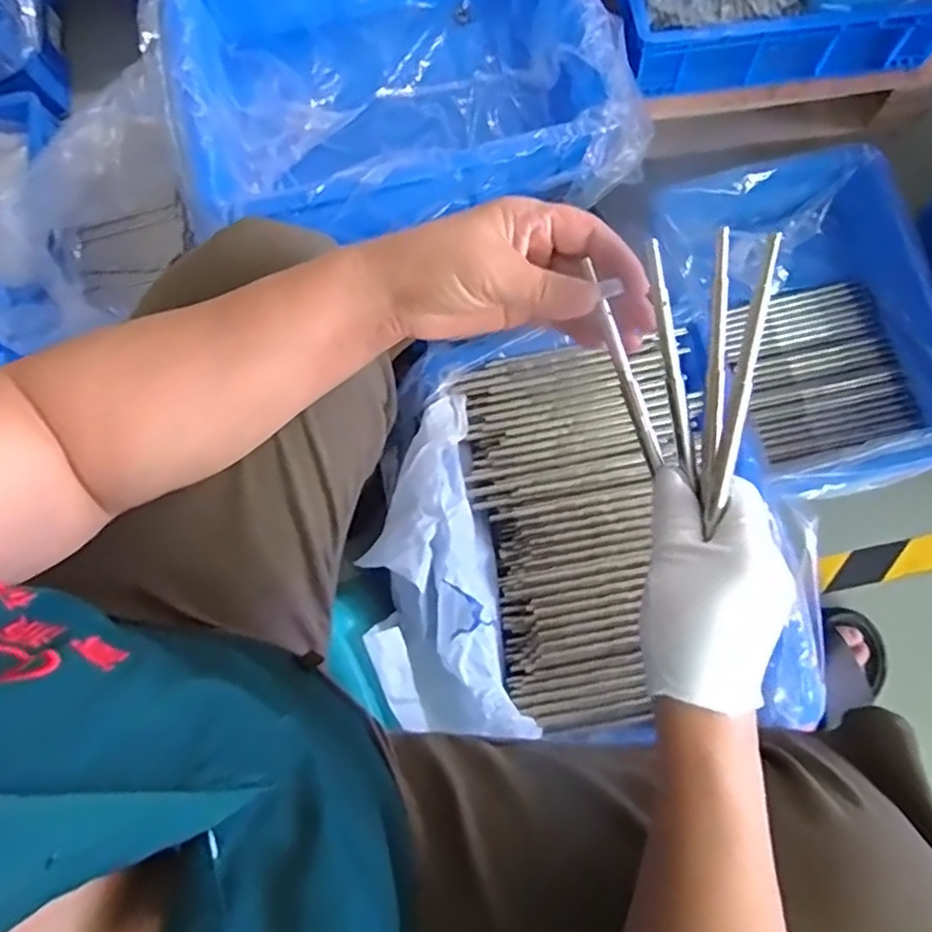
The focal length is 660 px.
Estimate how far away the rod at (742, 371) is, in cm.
31.2
